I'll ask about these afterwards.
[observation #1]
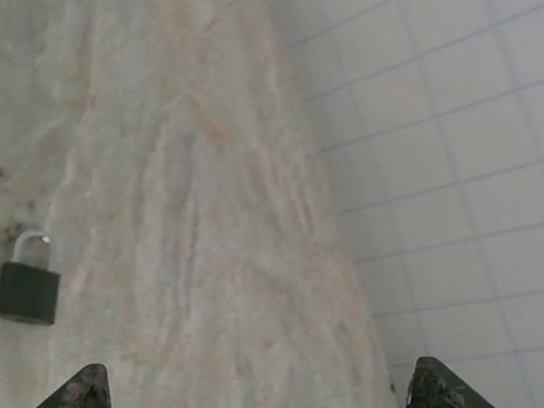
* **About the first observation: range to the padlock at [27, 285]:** 29.7 cm.
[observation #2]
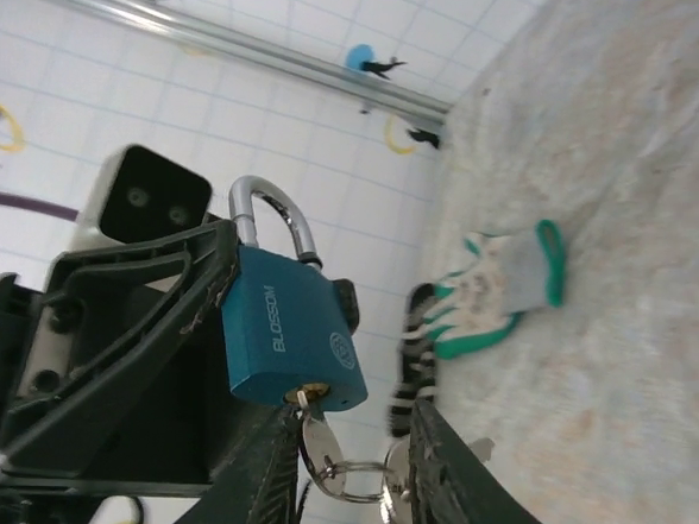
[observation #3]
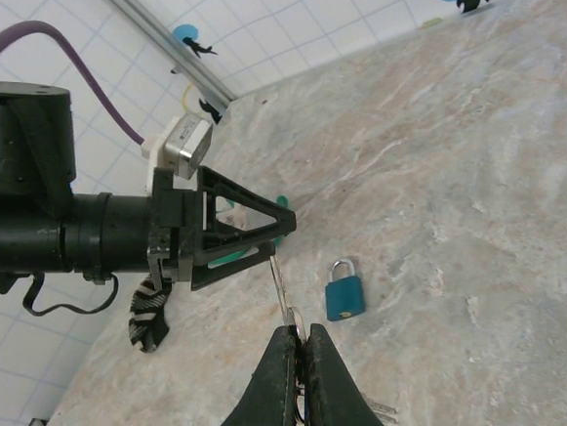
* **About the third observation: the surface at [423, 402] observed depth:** 27.7 cm.
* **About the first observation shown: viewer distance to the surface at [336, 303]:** 58.2 cm.
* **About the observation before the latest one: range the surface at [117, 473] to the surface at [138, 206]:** 10.0 cm.
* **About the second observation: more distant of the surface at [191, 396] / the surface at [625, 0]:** The surface at [625, 0].
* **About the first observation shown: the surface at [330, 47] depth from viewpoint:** 69.0 cm.
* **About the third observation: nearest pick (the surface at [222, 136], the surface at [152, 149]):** The surface at [152, 149].
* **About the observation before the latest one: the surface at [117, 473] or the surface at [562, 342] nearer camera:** The surface at [117, 473].
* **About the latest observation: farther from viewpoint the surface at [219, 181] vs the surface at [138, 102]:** The surface at [138, 102].
